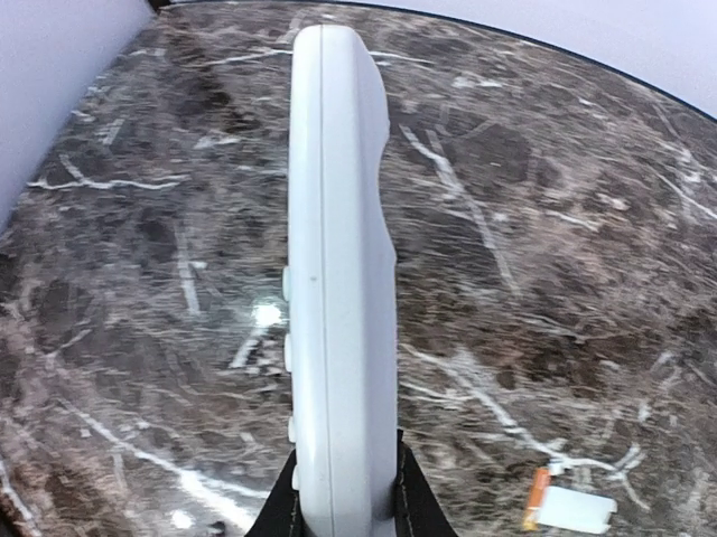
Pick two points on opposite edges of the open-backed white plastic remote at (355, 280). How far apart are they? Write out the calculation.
Actual size ~ 2.1 cm
Edges: (285, 282), (394, 280)
Size in pixels = sqrt((394 - 285)**2 + (282 - 280)**2) = 109 px
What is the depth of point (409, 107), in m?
0.315
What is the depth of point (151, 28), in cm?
45.0
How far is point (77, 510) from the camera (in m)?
0.240
